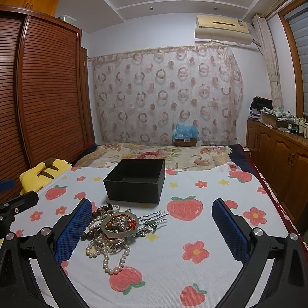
Query: If I'm looking through this camera, how far away is point (x=101, y=255)? Roughly is fine. Write numbers in words.
Result: Nineteen centimetres
Query: Does the metal hair comb at (x=152, y=217) lie farther from the camera than point (x=174, y=116)?
Result: No
Query: distance camera point (x=148, y=60)
Roughly is fine. Write numbers in words.
Result: One hundred ninety centimetres
Query: Tell me the distance between the camera and point (x=185, y=250). Roughly is fine. Write numbers in words.
Result: Twenty centimetres
Query: Distance from camera to point (x=259, y=88): does it exceed 390 centimetres?
Result: No
